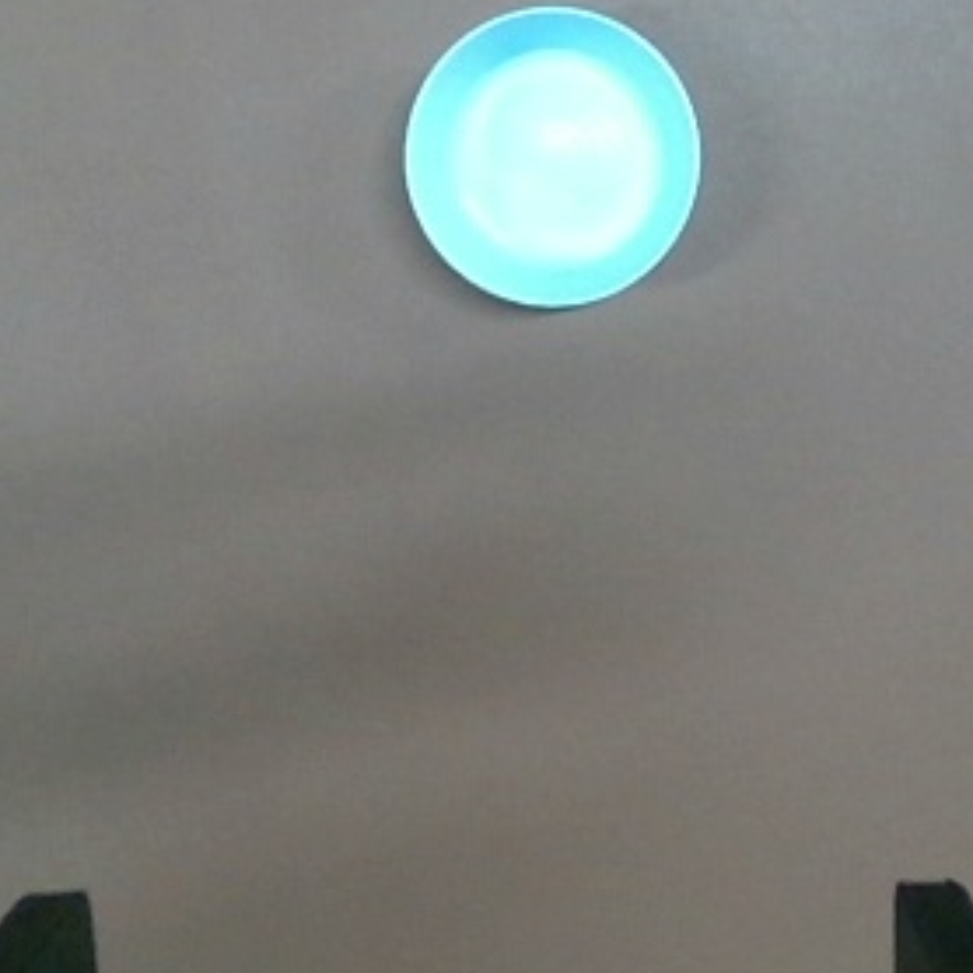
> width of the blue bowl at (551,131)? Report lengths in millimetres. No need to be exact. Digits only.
122
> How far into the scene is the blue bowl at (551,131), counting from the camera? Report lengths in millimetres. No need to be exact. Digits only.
586
